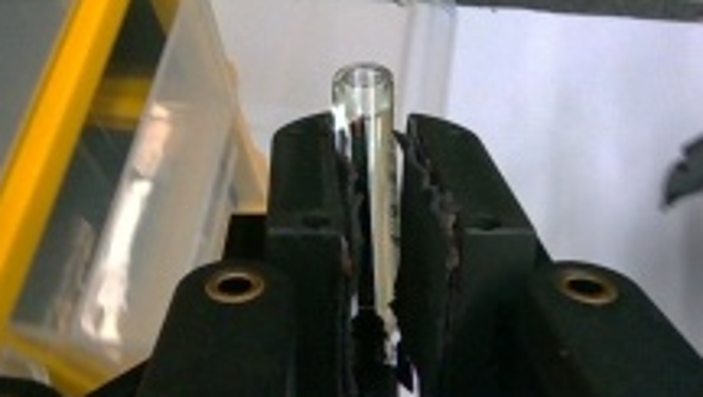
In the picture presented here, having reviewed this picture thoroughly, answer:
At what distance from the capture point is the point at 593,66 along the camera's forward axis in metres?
0.42

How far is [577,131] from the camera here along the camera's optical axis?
0.40m

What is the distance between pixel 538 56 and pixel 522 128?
0.169 feet

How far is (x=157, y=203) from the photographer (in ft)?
0.70

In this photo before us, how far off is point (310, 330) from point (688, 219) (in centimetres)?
34.6

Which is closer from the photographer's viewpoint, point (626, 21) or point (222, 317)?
point (222, 317)

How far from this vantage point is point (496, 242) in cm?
7.4

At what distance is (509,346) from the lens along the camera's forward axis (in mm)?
78

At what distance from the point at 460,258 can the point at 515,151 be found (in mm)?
335

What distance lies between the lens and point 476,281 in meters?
0.08

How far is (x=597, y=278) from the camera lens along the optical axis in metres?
0.07

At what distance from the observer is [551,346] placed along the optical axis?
6.7 centimetres

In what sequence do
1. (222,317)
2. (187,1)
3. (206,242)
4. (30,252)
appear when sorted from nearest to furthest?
1. (222,317)
2. (30,252)
3. (187,1)
4. (206,242)

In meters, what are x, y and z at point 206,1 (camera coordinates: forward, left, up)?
(0.222, 0.047, 0.064)

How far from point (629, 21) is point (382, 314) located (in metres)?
0.40

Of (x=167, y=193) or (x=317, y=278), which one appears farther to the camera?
(x=167, y=193)

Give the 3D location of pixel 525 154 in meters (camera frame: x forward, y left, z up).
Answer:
(0.398, -0.096, 0.025)
